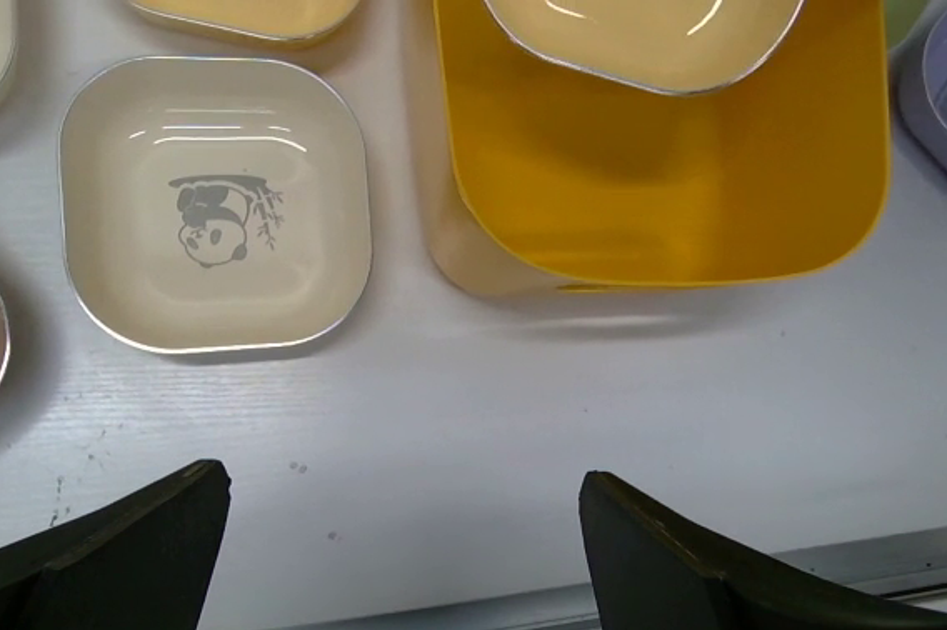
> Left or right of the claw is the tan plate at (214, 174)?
left
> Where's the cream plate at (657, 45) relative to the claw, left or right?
right
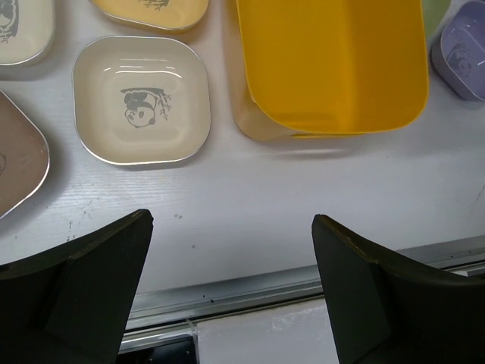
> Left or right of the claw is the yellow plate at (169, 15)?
left
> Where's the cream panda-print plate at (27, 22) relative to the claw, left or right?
left
